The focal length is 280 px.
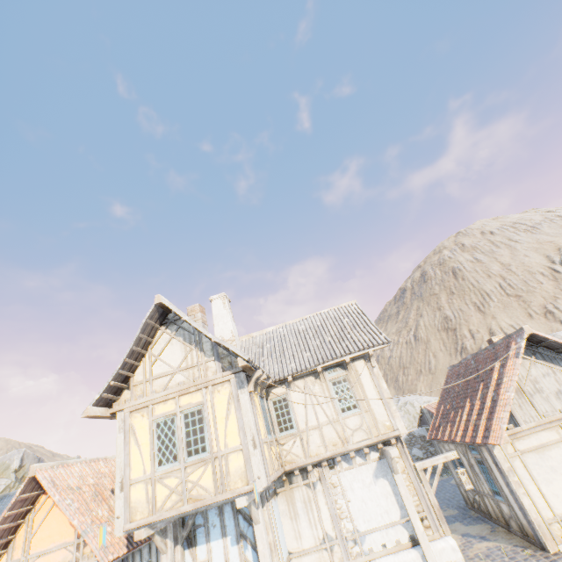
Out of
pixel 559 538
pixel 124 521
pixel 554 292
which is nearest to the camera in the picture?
pixel 124 521

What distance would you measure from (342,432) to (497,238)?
87.4m

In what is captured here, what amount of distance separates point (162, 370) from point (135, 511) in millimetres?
3617

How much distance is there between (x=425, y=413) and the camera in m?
20.8

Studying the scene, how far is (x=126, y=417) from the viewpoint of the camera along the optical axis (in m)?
8.56

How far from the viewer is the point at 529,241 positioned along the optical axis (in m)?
67.5

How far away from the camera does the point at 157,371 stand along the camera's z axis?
358 inches

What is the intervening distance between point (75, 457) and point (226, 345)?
1680 inches

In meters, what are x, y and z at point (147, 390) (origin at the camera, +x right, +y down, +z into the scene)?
(-4.23, 3.45, 8.87)

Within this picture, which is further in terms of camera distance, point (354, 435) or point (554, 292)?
point (554, 292)

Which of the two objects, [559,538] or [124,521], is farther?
[559,538]

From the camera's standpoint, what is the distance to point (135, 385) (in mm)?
8992

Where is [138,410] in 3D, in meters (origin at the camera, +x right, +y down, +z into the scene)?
(-4.39, 3.99, 8.65)

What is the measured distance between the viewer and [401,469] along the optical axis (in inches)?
390

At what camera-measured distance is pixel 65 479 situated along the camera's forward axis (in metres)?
9.43

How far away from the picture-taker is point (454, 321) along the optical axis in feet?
199

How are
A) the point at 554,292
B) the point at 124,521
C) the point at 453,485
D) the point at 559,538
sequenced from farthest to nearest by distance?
the point at 554,292, the point at 453,485, the point at 559,538, the point at 124,521

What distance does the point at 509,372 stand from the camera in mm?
10008

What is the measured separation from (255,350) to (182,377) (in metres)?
4.85

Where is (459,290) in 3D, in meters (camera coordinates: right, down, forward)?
(42.89, 2.21, 67.44)

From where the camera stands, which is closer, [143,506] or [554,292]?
[143,506]

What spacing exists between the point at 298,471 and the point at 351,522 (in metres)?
2.27

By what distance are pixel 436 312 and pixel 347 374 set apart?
220 feet
